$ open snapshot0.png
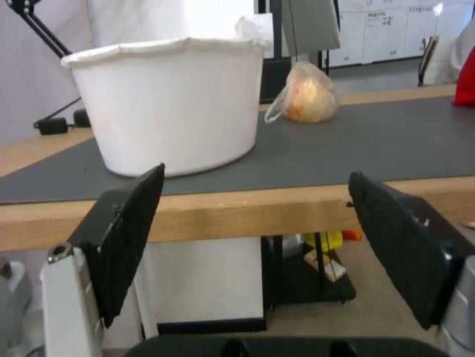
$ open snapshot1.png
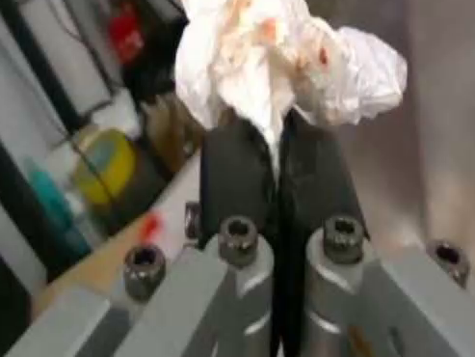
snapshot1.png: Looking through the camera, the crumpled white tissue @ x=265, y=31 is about 5 inches away.
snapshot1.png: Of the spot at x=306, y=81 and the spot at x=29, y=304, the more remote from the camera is the spot at x=29, y=304.
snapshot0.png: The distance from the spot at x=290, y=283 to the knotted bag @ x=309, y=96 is 38 inches.
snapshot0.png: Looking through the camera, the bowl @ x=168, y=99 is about 8 inches away.
